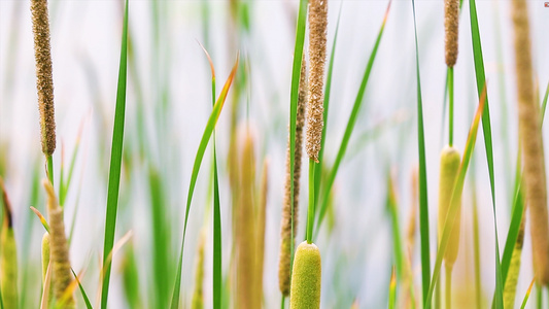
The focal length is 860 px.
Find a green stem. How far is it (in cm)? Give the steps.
Pixel: (310, 203)
Edges: (309, 242), (311, 159)
Size in pixels = sqrt((311 - 309)**2 + (242 - 159)**2) = 83 px
Actual size ~ 5.5 cm
Distance from the camera = focal length * actual size / size in pixels = 860 * 5.5 / 83 = 57.0 cm
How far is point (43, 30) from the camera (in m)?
0.586
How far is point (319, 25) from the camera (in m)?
0.558
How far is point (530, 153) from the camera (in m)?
0.424
